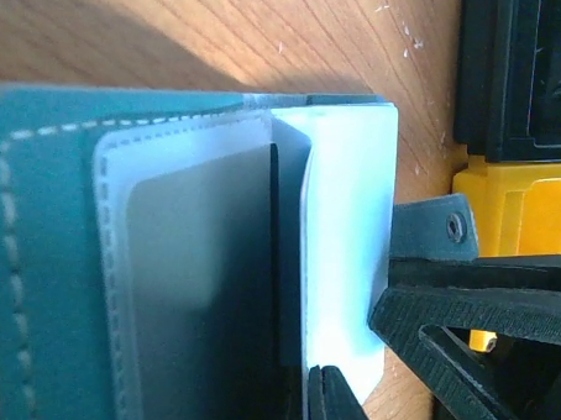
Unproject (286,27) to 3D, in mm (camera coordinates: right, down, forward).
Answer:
(1, -43, 115)

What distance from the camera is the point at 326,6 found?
134 millimetres

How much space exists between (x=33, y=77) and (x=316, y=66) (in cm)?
8.4

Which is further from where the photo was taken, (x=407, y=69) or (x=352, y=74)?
(x=407, y=69)

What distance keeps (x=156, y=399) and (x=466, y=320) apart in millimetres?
103

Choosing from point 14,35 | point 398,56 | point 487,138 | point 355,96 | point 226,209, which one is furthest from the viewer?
point 487,138

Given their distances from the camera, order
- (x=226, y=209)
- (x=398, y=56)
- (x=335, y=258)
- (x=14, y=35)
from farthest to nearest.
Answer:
(x=398, y=56) → (x=335, y=258) → (x=226, y=209) → (x=14, y=35)

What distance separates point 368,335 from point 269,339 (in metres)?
0.060

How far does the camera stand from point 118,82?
74 millimetres

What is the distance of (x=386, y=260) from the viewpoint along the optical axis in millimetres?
150

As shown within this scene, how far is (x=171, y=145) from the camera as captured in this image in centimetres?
6.6

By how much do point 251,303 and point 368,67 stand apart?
0.107m

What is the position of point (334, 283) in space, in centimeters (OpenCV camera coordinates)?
(1.4, 1.9, 12.3)

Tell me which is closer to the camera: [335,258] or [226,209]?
[226,209]

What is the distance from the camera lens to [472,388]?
14.2 centimetres

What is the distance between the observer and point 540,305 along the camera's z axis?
0.434ft

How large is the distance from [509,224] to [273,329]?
0.234 meters

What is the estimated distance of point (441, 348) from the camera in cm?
14.5

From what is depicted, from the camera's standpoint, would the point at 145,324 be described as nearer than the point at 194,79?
Yes

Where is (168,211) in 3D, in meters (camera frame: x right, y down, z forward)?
(-0.015, 0.000, 0.066)

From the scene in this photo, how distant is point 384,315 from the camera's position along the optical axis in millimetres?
146

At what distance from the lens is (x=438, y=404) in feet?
1.132

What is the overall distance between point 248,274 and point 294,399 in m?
0.024
